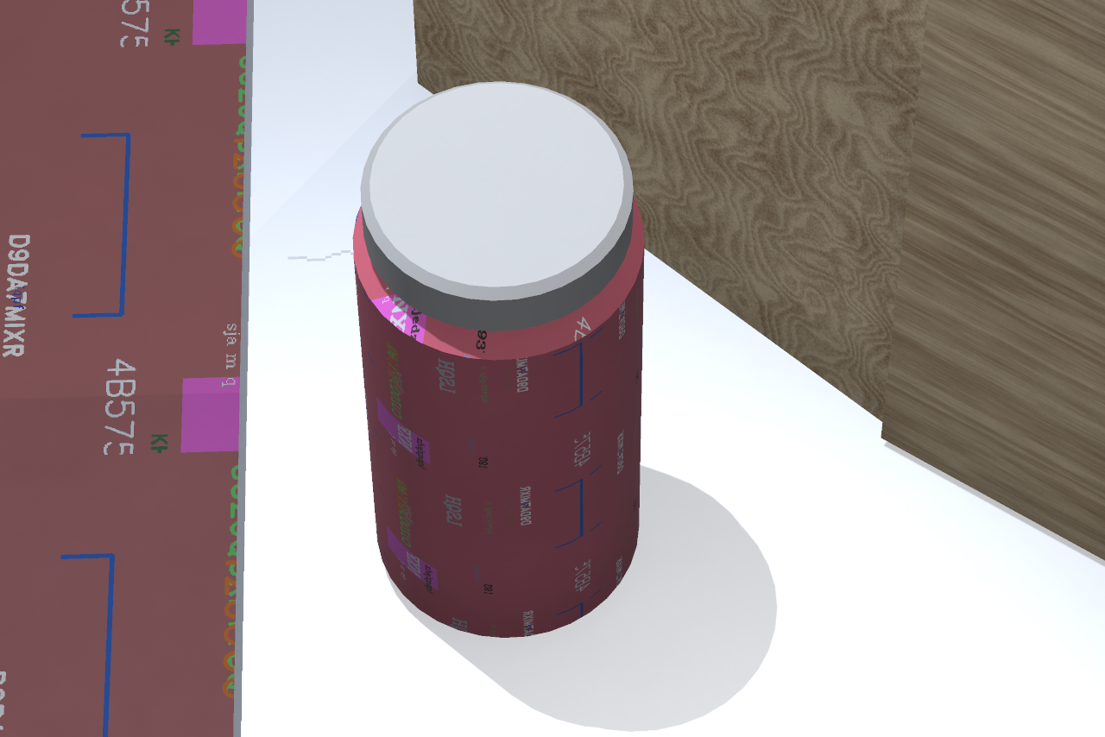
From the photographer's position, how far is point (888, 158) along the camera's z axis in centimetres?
89.4

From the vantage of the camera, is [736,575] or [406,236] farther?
[736,575]

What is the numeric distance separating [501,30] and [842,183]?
112mm

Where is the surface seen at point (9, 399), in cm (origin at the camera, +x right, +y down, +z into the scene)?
(-27.0, 1.5, 200.9)

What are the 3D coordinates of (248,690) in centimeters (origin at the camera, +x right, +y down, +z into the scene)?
(-7.0, 7.5, 93.4)

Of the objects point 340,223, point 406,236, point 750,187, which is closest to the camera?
point 406,236

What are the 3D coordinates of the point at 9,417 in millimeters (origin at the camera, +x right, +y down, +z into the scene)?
(-270, 24, 2003)

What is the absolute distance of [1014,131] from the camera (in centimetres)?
84.7

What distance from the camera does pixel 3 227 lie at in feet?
6.787

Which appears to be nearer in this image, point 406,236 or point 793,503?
point 406,236

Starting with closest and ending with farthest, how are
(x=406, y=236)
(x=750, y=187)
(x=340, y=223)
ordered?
(x=406, y=236) → (x=750, y=187) → (x=340, y=223)

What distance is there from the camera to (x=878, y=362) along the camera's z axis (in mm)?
957

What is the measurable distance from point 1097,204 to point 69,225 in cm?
127.3

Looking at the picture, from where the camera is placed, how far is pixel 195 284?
6.718 ft

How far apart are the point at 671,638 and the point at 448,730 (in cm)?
5.7

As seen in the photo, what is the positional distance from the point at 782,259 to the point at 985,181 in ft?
0.328

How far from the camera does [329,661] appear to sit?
93.9 cm

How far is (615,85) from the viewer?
0.961 meters

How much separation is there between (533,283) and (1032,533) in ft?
0.604

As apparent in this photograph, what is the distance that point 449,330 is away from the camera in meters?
0.840

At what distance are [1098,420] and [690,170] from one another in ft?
0.395

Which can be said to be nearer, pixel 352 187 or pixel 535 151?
pixel 535 151

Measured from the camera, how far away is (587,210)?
2.746ft
